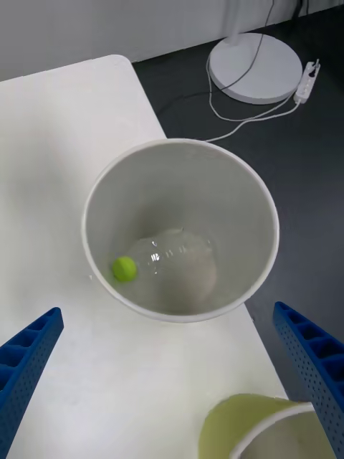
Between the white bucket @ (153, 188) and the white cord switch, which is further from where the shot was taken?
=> The white cord switch.
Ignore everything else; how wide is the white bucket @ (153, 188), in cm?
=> Around 20.2 centimeters.
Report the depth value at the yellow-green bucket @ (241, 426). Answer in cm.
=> Around 25.9 centimeters.
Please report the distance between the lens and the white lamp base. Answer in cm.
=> Around 169.6 centimeters.
